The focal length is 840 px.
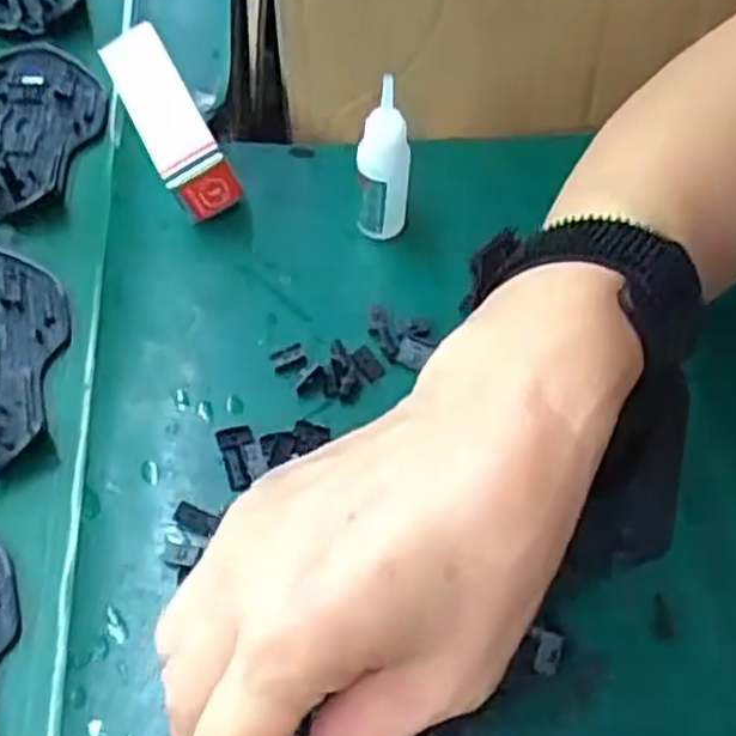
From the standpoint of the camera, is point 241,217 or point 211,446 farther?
point 241,217

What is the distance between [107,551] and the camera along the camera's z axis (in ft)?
0.965

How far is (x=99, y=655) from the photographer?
10.81 inches

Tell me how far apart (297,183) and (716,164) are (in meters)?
0.186

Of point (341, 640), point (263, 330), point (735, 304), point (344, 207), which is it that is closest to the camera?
point (341, 640)

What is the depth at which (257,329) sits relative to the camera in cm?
34.9

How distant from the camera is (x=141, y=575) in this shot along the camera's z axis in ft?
0.952

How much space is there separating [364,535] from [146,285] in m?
0.209

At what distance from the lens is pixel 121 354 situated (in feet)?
1.120

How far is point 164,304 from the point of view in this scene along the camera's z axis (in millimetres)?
351

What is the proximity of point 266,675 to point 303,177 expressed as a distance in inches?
10.59

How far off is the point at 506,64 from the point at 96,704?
337mm

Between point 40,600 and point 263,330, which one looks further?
point 263,330

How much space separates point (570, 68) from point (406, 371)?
0.194 m

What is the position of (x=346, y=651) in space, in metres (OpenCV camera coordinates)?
(-0.005, 0.061, 0.178)

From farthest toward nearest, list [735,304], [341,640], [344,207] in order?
[344,207]
[735,304]
[341,640]

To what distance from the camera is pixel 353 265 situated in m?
0.374

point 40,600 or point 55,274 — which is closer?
point 40,600

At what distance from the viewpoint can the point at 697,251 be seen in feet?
1.001

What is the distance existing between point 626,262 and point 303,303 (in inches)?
6.40

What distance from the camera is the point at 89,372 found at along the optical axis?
13.38 inches

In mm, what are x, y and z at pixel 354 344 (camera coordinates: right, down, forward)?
(-6, -9, 342)

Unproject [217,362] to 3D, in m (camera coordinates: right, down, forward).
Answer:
(-0.061, -0.002, 0.337)
